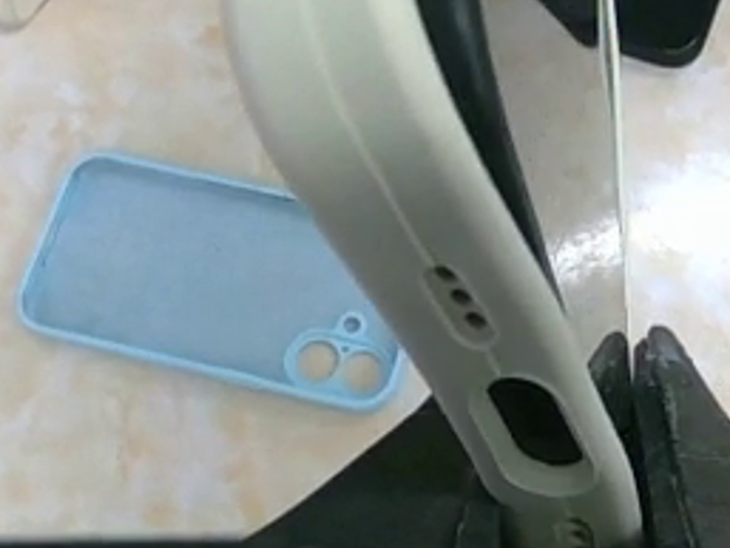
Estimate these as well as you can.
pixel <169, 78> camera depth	48cm.
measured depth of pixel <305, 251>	45cm.
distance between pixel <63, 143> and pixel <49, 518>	15cm.
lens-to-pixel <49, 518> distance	44cm.
